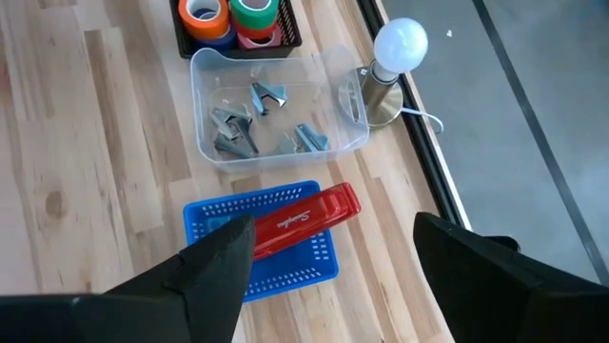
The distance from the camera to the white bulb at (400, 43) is 33.2 cm.
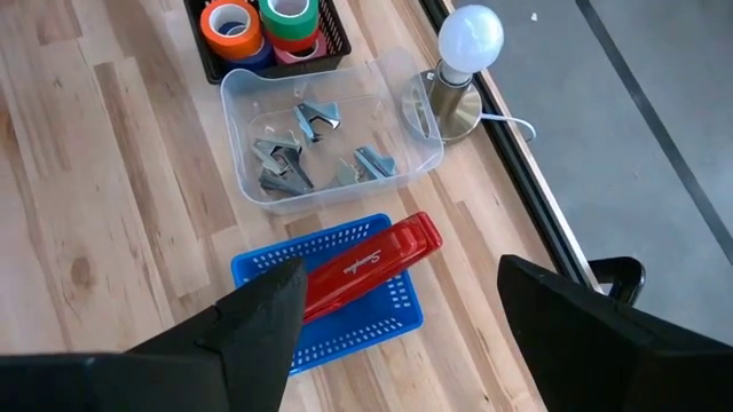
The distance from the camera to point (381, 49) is 47.9 cm.
